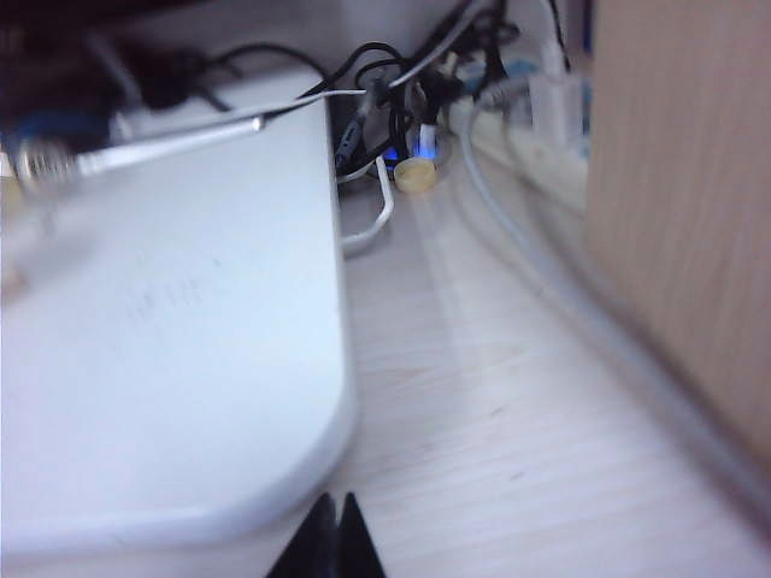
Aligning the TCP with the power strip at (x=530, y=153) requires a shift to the right.
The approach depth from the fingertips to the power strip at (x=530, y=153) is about thirty-one centimetres.
